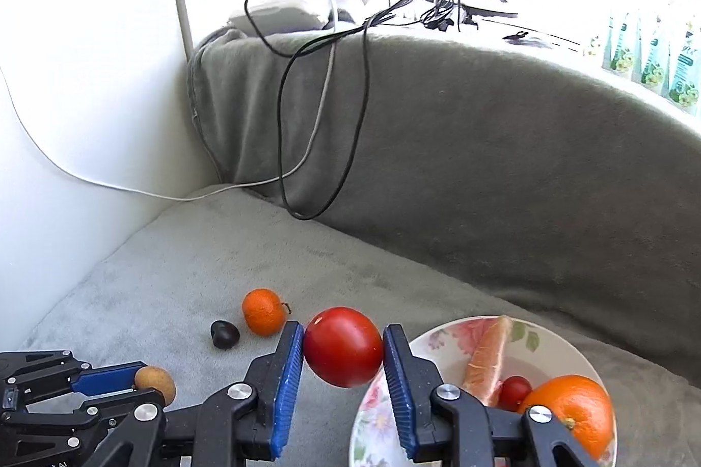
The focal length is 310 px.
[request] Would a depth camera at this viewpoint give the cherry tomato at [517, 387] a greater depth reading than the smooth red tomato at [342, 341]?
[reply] yes
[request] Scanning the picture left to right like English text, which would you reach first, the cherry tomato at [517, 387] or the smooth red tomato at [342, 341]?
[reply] the smooth red tomato
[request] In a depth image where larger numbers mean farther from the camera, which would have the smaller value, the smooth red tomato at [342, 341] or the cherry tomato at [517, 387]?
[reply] the smooth red tomato
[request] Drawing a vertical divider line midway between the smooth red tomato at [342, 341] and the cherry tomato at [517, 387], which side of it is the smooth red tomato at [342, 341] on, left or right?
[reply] left
